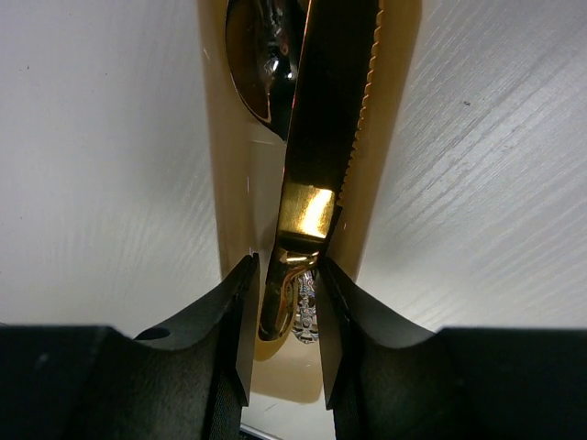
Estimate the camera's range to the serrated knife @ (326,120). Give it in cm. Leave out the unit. 10.2
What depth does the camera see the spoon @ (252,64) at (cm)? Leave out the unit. 10.1
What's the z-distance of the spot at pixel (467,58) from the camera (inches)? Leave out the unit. 3.6
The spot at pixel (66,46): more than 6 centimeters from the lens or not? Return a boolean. True
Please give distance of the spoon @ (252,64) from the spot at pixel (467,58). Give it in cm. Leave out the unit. 5.7
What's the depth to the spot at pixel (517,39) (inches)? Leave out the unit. 3.5
